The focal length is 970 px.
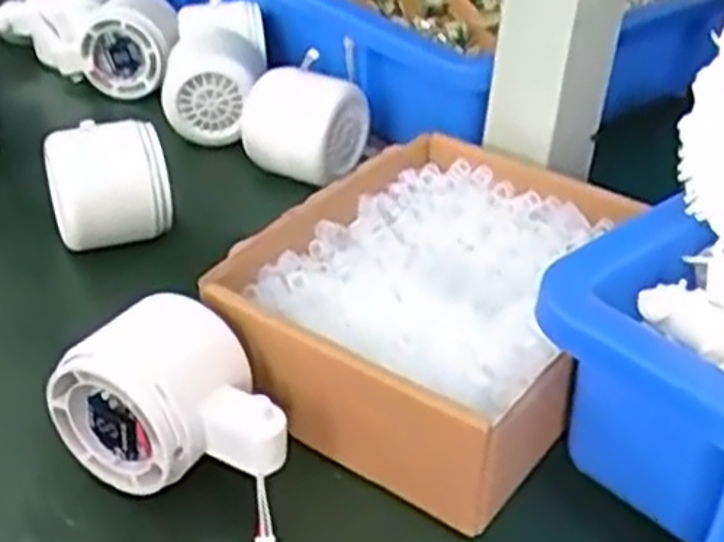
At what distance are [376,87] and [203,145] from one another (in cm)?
10.8

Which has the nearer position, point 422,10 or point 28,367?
point 28,367

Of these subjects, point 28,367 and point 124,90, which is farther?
point 124,90

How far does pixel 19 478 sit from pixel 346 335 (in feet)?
0.429

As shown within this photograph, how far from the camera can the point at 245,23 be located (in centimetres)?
60.1

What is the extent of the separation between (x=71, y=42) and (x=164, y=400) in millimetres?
414

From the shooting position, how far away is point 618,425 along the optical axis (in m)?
0.336

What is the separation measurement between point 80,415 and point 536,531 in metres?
0.167

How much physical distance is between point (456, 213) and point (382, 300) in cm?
8.0

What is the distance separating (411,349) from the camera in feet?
1.208

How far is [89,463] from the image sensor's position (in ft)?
1.152

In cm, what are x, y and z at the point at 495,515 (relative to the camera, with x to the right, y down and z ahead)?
(4.8, 8.8, 34.9)

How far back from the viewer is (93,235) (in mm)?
459

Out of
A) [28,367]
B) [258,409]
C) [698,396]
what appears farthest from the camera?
[28,367]

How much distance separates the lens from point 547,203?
44.7 cm

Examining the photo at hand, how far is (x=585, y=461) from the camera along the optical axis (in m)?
0.358

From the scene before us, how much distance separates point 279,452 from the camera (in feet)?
1.087

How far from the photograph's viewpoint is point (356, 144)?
0.542m

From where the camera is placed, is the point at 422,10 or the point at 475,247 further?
the point at 422,10

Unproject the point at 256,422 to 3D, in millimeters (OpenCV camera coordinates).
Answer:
(-36, 51, 327)

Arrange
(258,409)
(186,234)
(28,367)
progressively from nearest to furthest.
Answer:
1. (258,409)
2. (28,367)
3. (186,234)

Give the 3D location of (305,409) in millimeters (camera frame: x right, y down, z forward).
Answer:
(-21, 52, 366)

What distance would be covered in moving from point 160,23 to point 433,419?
43.3cm
